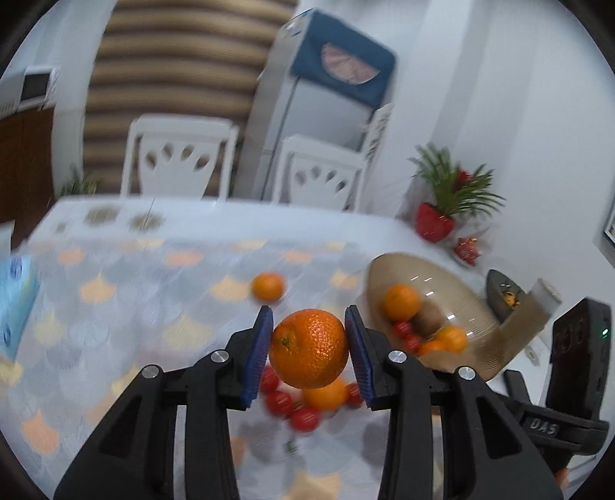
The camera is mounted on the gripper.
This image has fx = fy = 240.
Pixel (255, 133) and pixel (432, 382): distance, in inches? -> 55.2
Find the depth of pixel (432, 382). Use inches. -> 2.5
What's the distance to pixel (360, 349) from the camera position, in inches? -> 3.4
